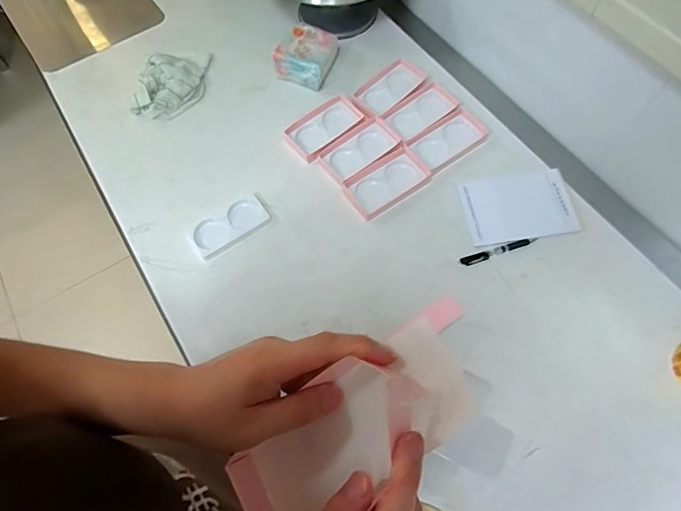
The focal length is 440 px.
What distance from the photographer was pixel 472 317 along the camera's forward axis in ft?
2.31

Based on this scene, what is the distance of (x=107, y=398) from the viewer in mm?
297

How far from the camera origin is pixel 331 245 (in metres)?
0.77

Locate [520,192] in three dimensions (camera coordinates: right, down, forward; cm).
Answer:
(32.5, -11.4, 78.5)

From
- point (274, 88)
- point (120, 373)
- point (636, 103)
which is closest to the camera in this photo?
point (120, 373)

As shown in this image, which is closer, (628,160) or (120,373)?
(120,373)

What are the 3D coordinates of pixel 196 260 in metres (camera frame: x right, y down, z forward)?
(-0.248, 0.009, 0.752)

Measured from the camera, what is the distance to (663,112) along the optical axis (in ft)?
2.30

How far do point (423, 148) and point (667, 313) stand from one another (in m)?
0.49

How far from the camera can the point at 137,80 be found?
0.88 metres

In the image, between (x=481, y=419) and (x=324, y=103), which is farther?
(x=324, y=103)

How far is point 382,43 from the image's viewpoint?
96.6cm

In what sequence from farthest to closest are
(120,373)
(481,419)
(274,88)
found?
(274,88), (481,419), (120,373)

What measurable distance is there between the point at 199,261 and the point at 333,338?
1.712ft

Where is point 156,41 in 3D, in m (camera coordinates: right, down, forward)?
(-0.405, -0.470, 0.957)

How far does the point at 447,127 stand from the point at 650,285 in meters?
0.44

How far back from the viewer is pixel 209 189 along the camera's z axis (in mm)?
796

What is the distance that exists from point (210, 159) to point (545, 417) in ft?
2.33

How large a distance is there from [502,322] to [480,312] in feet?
0.12

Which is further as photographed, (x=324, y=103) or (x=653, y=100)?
(x=324, y=103)

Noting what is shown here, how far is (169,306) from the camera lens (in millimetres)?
748

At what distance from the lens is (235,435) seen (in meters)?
0.29

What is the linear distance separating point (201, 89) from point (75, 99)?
248mm
